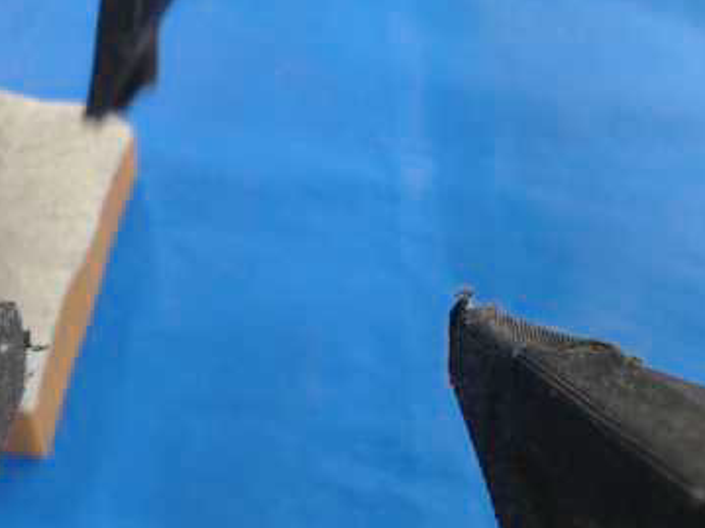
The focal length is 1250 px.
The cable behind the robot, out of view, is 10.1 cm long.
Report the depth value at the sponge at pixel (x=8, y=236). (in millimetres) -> 346 millimeters
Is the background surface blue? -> Yes, the background surface is blue.
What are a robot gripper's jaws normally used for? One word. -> Gripping
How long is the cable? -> 10.1 cm long
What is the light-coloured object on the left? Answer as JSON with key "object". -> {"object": "flat block with a pale top and an orange-brown side"}
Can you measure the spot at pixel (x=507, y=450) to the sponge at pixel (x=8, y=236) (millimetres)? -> 232 millimeters
